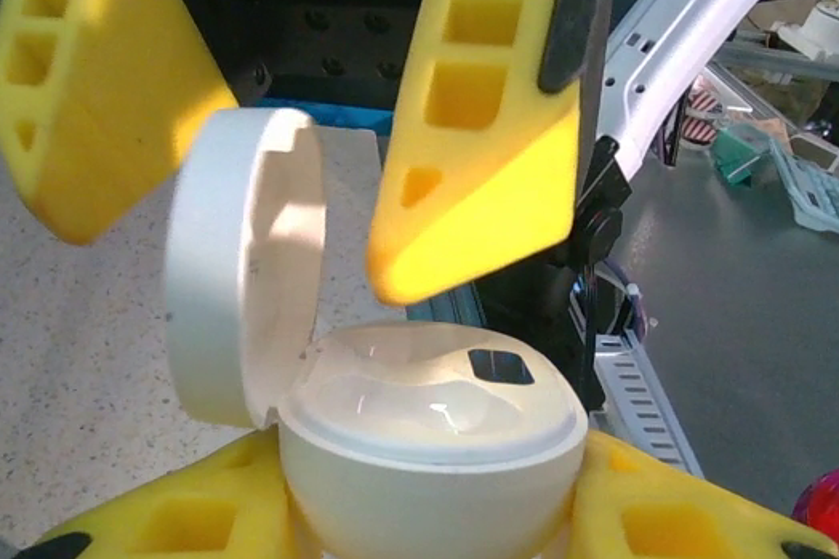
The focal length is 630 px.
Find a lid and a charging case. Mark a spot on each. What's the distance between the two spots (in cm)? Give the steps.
Lid: at (247, 236), depth ≈ 6.4 cm
Charging case: at (431, 470), depth ≈ 6.3 cm
Gap in the image plane ≈ 3.0 cm
Depth gap = 6.4 − 6.3 = 0.1 cm
Total distance = √(gap in the image plane² + depth gap²) = √(3.0² + 0.1²) = 3.0 cm
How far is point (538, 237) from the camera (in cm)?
10.1
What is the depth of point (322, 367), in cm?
8.3
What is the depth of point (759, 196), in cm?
71.5
